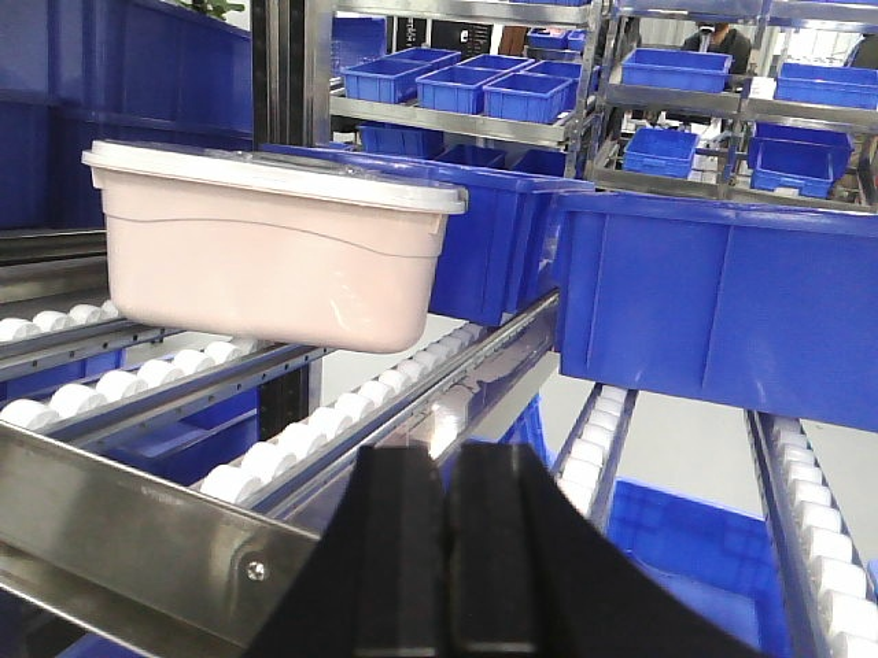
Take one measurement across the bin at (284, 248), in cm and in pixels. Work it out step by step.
Physical span ≈ 27.1 cm
Opposite edges: (106, 225), (436, 268)
Span in the image = sqrt((436 - 106)^2 + (268 - 225)^2) = 333 px
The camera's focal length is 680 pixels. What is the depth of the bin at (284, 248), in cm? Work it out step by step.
Depth = focal length * physical span / span in the image = 680 * 27.1 / 333 = 55.3 cm
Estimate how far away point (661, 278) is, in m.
0.59
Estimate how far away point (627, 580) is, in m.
0.08
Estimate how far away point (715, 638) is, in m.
0.07
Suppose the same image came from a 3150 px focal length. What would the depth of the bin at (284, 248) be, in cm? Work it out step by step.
Depth = focal length * physical span / span in the image = 3150 * 27.1 / 333 = 256.4 cm
